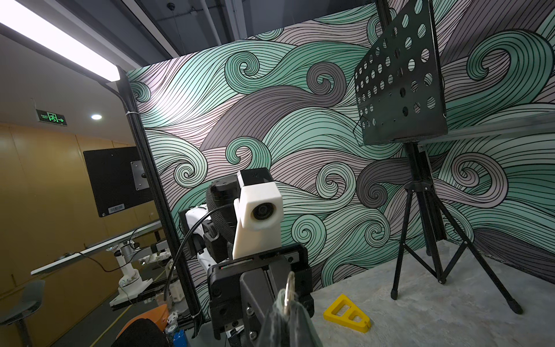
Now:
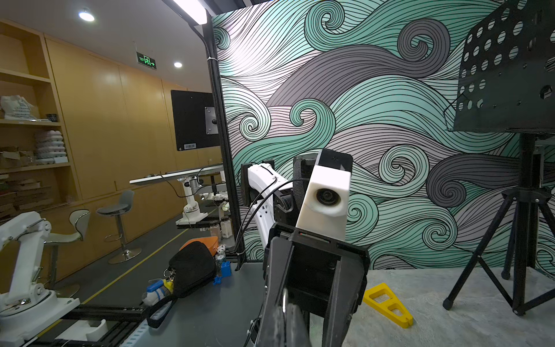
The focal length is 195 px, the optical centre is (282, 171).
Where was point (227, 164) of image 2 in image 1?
[165, 217]
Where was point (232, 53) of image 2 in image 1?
[155, 105]
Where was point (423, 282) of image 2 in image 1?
[374, 280]
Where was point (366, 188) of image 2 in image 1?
[310, 207]
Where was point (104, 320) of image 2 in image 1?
out of view
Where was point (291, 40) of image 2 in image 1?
[214, 88]
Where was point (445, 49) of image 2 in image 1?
[342, 83]
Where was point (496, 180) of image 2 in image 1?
[404, 176]
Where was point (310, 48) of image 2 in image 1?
[234, 92]
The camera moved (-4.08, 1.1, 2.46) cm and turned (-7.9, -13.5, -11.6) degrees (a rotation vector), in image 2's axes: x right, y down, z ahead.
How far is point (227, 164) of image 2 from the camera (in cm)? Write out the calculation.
Match in image 1: (165, 217)
Lens distortion: small
Without the rotation = (165, 217) rotated by (7.9, 13.5, 11.6) degrees = (218, 169)
Shift in x = 218 - 227 = -9 px, too small to triangulate
Depth ≈ 80.1 cm
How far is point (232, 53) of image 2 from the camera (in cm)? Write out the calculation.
Match in image 1: (155, 105)
Lens distortion: small, but non-square pixels can throw off triangulation
Depth ≈ 73.2 cm
